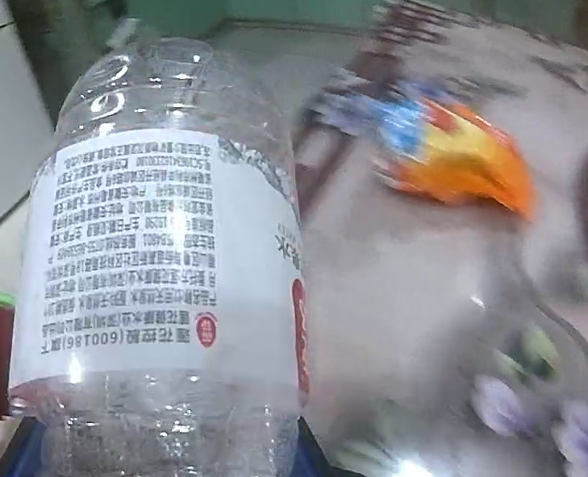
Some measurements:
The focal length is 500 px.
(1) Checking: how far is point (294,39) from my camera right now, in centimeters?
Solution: Approximately 254.6 centimeters
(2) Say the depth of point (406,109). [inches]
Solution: Approximately 10.9 inches
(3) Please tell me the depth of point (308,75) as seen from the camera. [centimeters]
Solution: Approximately 220.0 centimeters
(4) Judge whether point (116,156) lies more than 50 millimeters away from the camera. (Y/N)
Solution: Y
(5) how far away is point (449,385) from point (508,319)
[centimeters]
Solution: Approximately 5.8 centimeters
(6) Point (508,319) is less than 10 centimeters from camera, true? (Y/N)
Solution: N
